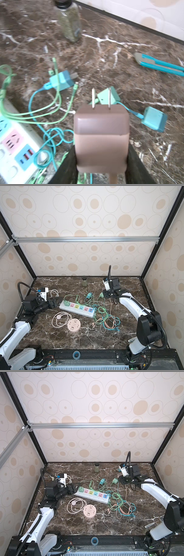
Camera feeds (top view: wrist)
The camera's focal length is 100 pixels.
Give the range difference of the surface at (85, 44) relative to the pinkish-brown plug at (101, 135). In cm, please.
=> 24.2 centimeters
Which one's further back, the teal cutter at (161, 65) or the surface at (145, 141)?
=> The teal cutter at (161, 65)
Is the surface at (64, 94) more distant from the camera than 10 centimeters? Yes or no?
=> Yes
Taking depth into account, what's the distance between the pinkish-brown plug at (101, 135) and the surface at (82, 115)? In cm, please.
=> 1.9 centimeters
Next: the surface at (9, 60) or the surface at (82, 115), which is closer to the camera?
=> The surface at (82, 115)
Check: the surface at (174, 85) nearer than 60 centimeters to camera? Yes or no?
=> Yes
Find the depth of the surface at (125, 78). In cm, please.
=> 27.8 centimeters
